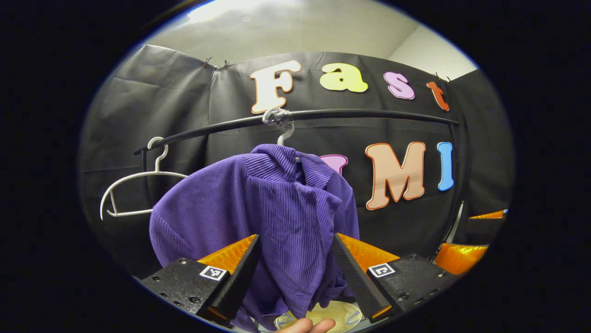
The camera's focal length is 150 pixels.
What's the z-distance of point column 404, row 171 from the camera?
A) 10.3 cm
B) 48.3 cm
C) 17.2 cm
D) 28.8 cm
Answer:
B
From where the camera stands, is the black rail at pixel column 351, row 114 or the purple shirt at pixel column 258, row 208 closer?
A) the purple shirt
B) the black rail
Answer:
A
How far from the camera would you say point column 400, row 112 is?
A) 31.4 cm
B) 22.3 cm
C) 44.3 cm
Answer:
B
Which is farther from the spot the photo was taken from, point column 236, row 125 or point column 388, row 82?
A) point column 236, row 125
B) point column 388, row 82
Answer:
B
Depth check: which is nearer the camera, point column 340, row 158 or point column 342, row 184?
A) point column 340, row 158
B) point column 342, row 184
Answer:
B
Guess how far point column 310, row 83 is from the lens.
A) 36.9 cm
B) 57.0 cm
Answer:
B
